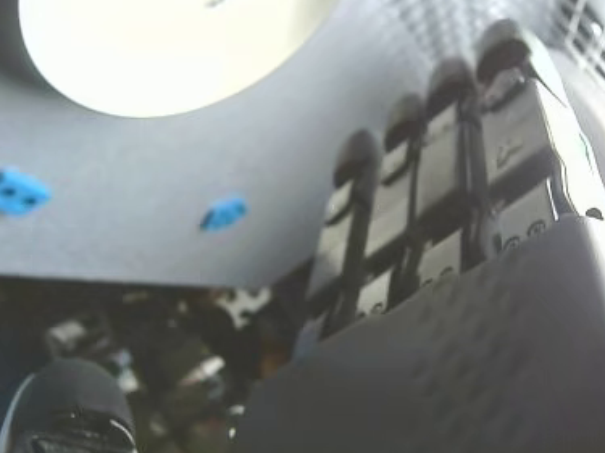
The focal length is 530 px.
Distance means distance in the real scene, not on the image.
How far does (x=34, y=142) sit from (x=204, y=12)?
0.429 feet

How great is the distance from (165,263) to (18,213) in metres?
0.236

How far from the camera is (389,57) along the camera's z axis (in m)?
0.502

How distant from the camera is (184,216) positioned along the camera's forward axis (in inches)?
21.70

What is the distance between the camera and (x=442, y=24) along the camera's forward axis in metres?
0.502

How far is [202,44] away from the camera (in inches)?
13.72

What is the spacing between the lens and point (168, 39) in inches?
13.13

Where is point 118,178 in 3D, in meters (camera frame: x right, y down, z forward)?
(-0.140, -0.037, 0.430)

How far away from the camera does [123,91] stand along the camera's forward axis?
1.032 ft

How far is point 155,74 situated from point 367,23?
0.619 feet

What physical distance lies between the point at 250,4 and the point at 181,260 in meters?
0.369

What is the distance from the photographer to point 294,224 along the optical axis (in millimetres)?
766

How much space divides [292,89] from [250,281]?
47.7cm

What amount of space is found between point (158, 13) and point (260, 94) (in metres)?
0.136

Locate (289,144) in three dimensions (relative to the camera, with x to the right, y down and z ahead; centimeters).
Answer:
(-1.3, -8.4, 54.3)

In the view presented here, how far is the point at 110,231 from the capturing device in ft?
1.615

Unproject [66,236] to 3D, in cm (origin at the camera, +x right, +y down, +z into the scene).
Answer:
(-19.0, 0.8, 45.8)

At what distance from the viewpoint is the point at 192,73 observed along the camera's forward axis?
0.350 metres
